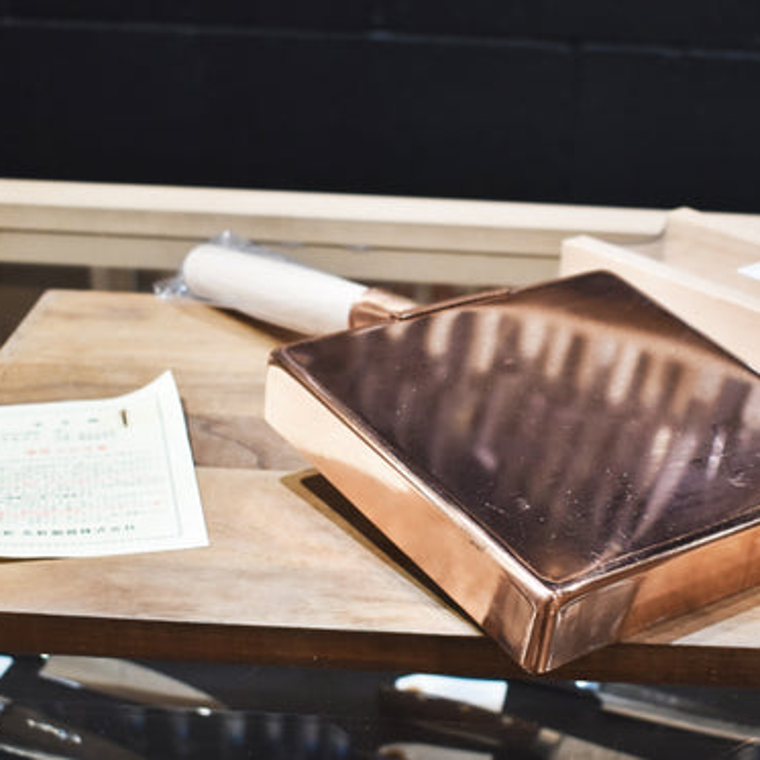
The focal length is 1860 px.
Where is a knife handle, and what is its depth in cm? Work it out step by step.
Position in the image: (465, 720)
Edges: (380, 697), (543, 742)
Apparent size = sqrt((543 - 380)^2 + (742 - 697)^2) = 169 px
Physical size: about 7.2 cm
Distance = focal length * physical size / apparent size = 1860 * 7.2 / 169 = 79.2 cm
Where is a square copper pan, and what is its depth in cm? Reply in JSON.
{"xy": [573, 457], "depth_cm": 80.8}
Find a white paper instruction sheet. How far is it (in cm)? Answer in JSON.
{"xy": [70, 477], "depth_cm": 86.4}
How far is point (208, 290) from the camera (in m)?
1.055
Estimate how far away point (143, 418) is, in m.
0.928
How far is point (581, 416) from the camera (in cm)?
83.9
